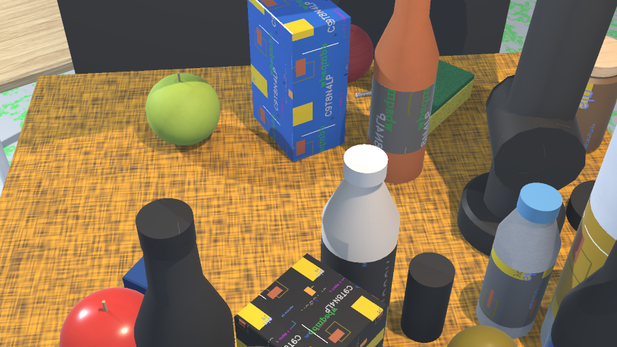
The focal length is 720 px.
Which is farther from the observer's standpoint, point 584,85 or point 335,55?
point 335,55

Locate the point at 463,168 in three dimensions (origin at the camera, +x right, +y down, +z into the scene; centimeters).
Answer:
(16.4, -0.5, 75.8)

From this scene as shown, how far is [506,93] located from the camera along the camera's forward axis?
614mm

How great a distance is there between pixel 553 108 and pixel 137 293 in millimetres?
354

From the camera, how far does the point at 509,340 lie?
533 millimetres

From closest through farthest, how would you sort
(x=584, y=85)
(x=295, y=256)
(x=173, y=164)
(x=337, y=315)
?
1. (x=337, y=315)
2. (x=584, y=85)
3. (x=295, y=256)
4. (x=173, y=164)

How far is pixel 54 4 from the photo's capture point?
1799 millimetres

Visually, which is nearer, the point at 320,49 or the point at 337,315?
the point at 337,315

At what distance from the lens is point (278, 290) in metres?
0.49

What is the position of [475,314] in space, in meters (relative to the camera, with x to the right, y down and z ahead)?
(0.143, 0.121, 0.616)

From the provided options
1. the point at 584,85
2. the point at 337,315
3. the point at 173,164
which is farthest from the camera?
the point at 173,164

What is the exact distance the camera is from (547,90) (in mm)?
555

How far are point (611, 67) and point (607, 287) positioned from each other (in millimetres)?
358

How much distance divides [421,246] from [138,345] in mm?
325

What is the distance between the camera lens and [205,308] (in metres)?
0.41

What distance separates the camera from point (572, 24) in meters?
0.52

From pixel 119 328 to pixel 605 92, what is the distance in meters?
0.52

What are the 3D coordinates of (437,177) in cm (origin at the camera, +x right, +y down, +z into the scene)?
(13.4, 0.4, 74.7)

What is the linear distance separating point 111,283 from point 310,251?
0.18 m

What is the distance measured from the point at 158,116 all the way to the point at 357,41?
24.8 cm

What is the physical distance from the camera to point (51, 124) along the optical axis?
0.81 metres

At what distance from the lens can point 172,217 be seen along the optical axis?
37.7 centimetres

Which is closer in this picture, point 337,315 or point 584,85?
point 337,315
